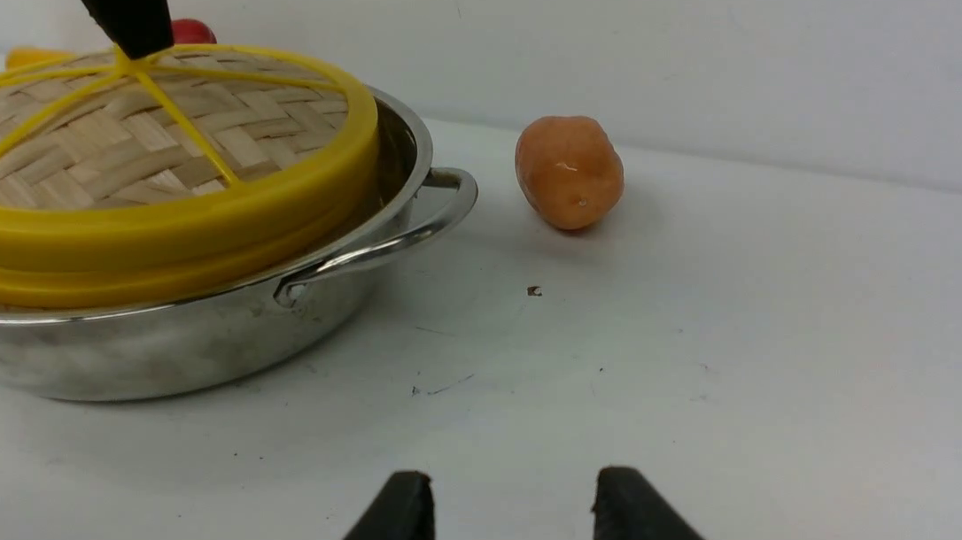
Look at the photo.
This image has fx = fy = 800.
range the pot at x=172, y=342 to the potato at x=570, y=171 - 21 centimeters.
width of the potato in scene - 5 centimeters.
the pot/the potato farther from lens - The potato.
